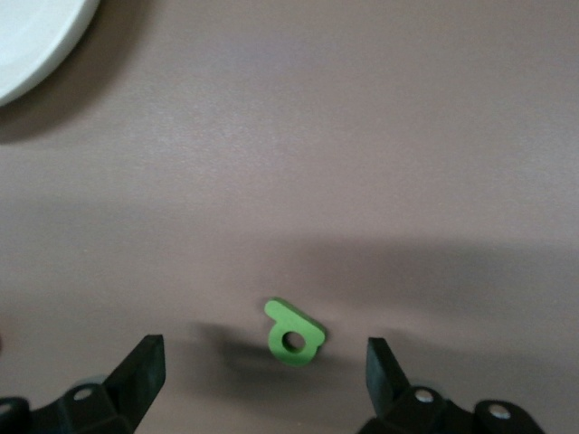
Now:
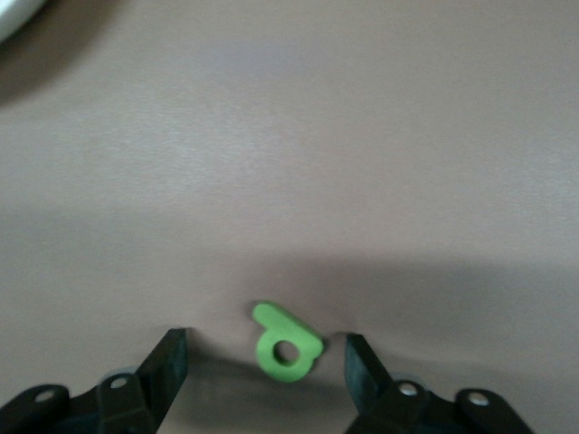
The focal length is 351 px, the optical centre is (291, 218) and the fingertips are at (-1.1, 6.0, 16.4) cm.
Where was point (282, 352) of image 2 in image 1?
[290, 341]
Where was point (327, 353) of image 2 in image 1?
[330, 342]
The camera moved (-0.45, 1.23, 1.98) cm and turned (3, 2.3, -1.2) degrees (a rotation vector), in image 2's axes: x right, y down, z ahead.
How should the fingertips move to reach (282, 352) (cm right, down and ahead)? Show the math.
Match in image 1: (290, 341)
Lens distortion: small
With the camera's turn undone = (290, 341) rotated by (-3, -2.3, 1.2) degrees = (273, 362)
Disparity in y = 362 − 352 = 10 px
Pixels from centre = 362 − 218 = 144 px
Depth = (focal length × move down − pixels from centre × move ahead) / disparity = (351 × 1.23 − 144 × 1.98) / 10 = (431.73 − 285.12) / 10 = 146.61 / 10 = 14.7 cm
Right of the camera = (x − centre x) × depth / focal length = (282 − 291) × 14.7 / 351 = -0.4 cm
Down from the camera = (y − centre y) × depth / focal length = (352 − 218) × 14.7 / 351 = 5.6 cm
From the fingertips = (right, down, depth) − fingertips = (-0.4, 5.6, 14.7) − (-1.1, 6.0, 16.4) = (0.7, -0.4, -1.7) cm
Would closing now pinch that exact spot? yes
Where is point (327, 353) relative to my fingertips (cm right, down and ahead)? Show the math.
Match in image 1: (330, 342)
Lens distortion: small
With the camera's turn undone = (330, 342) rotated by (-3, -2.3, 1.2) degrees = (314, 363)
Disparity in x = 314 − 327 = -13 px
Pixels from centre = 314 − 291 = 23 px
Depth = (focal length × move right − pixels from centre × move ahead) / disparity = (351 × (-0.45) − 23 × 1.98) / (-13) = (-157.95 − 45.54) / (-13) = -203.49 / (-13) = 15.7 cm
Right of the camera = (x − centre x) × depth / focal length = (327 − 291) × 15.7 / 351 = 1.6 cm
Down from the camera = (y − centre y) × depth / focal length = (353 − 218) × 15.7 / 351 = 6.0 cm
From the fingertips = (right, down, depth) − fingertips = (1.6, 6.0, 15.7) − (-1.1, 6.0, 16.4) = (2.7, 0.0, -0.7) cm
Would closing now pinch that exact spot? maybe
